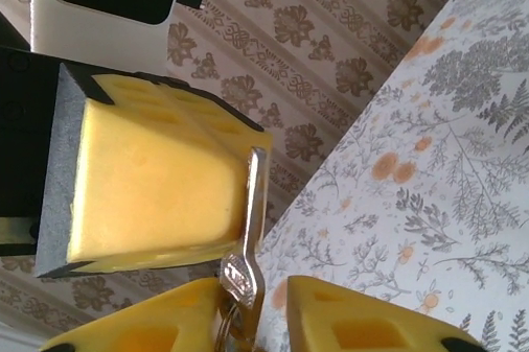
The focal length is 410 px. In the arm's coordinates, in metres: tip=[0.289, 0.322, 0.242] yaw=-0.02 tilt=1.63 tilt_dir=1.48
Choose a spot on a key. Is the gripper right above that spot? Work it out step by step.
Key: at (250, 203)
Going straight down, the gripper lands at: (256, 295)
Offset right in the image ≈ 0.021 m
Offset up in the image ≈ -0.008 m (measured parallel to the ground, though from here the point appears above the landing spot)
Image right, in the arm's axes = (cos(yaw), sin(yaw)) = (cos(-0.02), sin(-0.02)) = (1.000, -0.020)
Image up, in the arm's axes = (-sin(yaw), cos(yaw)) = (0.020, 1.000)
Move = offset right × image right + offset up × image up = 0.021 × (1.000, -0.020) + (-0.008) × (0.020, 1.000) = (0.021, -0.008) m
New position = tip + move = (0.289, 0.322) + (0.021, -0.008) = (0.310, 0.314) m
Distance to move = √(0.021² + (-0.008)²) = 0.022 m
Lined up (within 0.02 m)? 0.022 ≥ 0.02, so no
